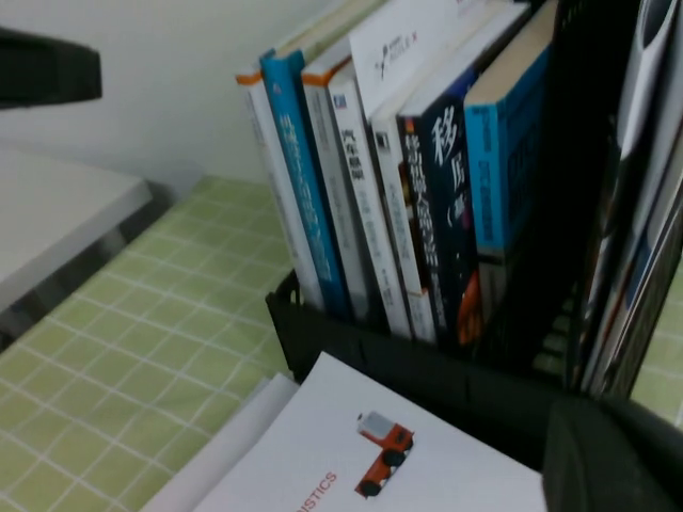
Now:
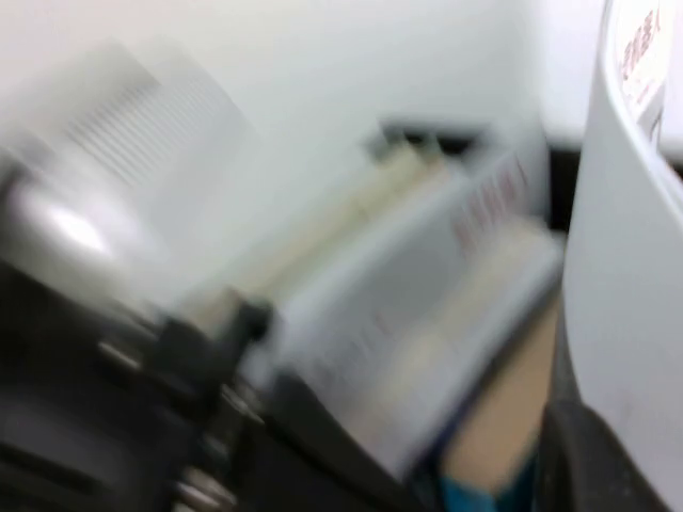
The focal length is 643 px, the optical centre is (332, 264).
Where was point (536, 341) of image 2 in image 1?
[507, 46]
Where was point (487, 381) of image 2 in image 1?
[479, 65]
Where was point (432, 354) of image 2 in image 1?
[444, 53]
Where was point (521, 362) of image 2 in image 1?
[499, 56]
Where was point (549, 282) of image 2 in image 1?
[512, 15]
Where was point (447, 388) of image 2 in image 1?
[457, 66]
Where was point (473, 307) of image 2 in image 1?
[465, 29]
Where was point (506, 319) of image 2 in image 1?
[488, 33]
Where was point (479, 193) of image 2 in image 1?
out of view
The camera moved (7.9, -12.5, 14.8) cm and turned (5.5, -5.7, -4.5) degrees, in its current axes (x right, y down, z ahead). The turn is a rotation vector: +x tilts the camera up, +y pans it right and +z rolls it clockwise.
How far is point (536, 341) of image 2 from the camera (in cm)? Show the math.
In image 1: (507, 46)
Lens distortion: small
With the camera's turn undone = (507, 46) rotated by (-5.5, 5.7, 4.5) degrees = (587, 124)
Shift in y = 124 − 341 = -217 px
Pixels from centre = 124 − 264 = -140 px
Depth = (focal length × move down − pixels from centre × move ahead) ÷ shift = (643 × (-12.5) − (-140) × 14.8) ÷ (-217) = (-8037.5 − (-2072)) ÷ (-217) = -5965.5 ÷ (-217) = 27.5 cm
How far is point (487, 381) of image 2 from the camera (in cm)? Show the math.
In image 1: (479, 65)
Lens distortion: small
With the camera's turn undone = (479, 65) rotated by (-5.5, 5.7, 4.5) degrees = (557, 141)
Shift in y = 141 − 381 = -240 px
Pixels from centre = 141 − 264 = -123 px
Depth = (focal length × move down − pixels from centre × move ahead) ÷ shift = (643 × (-12.5) − (-123) × 14.8) ÷ (-240) = (-8037.5 − (-1820.4)) ÷ (-240) = -6217.1 ÷ (-240) = 25.9 cm
